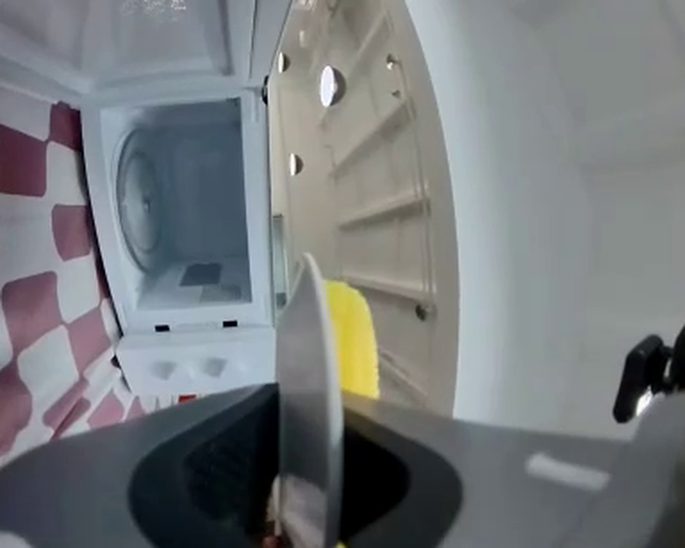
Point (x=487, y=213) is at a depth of 163 cm.
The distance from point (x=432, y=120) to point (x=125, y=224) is 175 cm.
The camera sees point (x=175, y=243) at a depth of 50 cm.
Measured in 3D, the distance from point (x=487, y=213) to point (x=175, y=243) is 173 cm.
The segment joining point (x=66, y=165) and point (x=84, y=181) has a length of 4 cm.
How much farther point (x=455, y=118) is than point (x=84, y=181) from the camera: 127 cm.
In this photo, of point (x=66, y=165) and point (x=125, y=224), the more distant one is point (x=125, y=224).
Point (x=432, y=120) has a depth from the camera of 153 cm.
